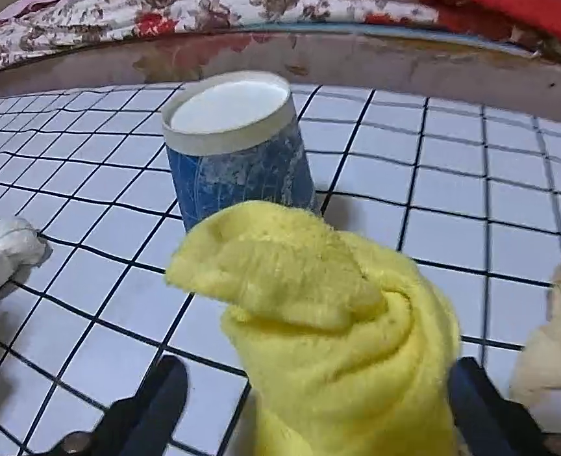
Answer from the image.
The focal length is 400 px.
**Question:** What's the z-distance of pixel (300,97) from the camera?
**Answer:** 12.3 inches

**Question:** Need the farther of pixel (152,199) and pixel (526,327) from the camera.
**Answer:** Pixel (152,199)

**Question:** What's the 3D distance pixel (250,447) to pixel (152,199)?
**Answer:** 6.5 inches

